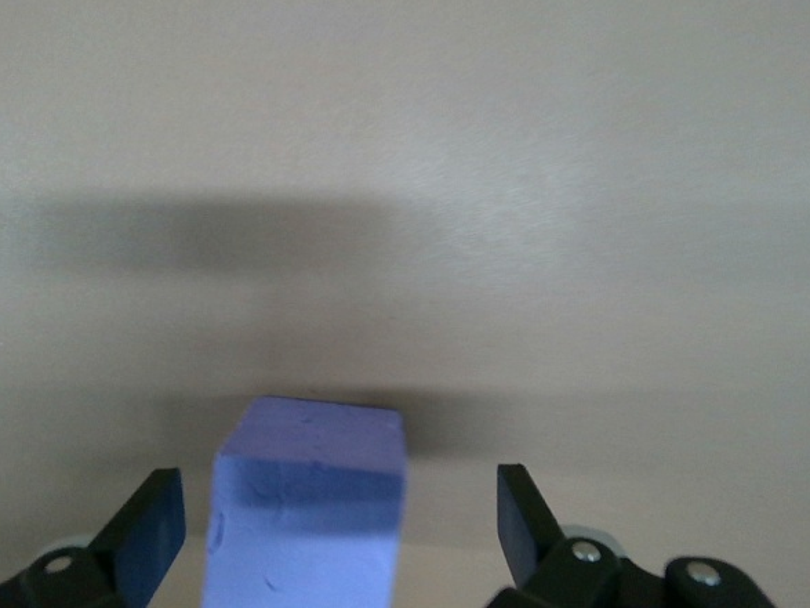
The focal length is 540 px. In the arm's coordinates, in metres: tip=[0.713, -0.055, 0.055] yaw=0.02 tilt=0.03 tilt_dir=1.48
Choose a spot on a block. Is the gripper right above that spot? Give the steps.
Block: pixel (308, 505)
Spot straight below the gripper: (343, 461)
Gap right in the image ≈ -0.011 m
Gap up in the image ≈ -0.011 m
Image right, in the arm's axes = (cos(yaw), sin(yaw)) = (cos(0.02), sin(0.02)) = (1.000, 0.020)
Image up, in the arm's axes = (-sin(yaw), cos(yaw)) = (-0.020, 1.000)
Move = gap right × image right + gap up × image up = -0.011 × (1.000, 0.020) + (-0.011) × (-0.020, 1.000) = (-0.011, -0.011) m
Target = tip + move = (0.713, -0.055) + (-0.011, -0.011) = (0.702, -0.066) m
Distance to move = √((-0.011)² + (-0.011)²) = 0.016 m
Lined up (within 0.02 m)? 0.016 < 0.02, so yes
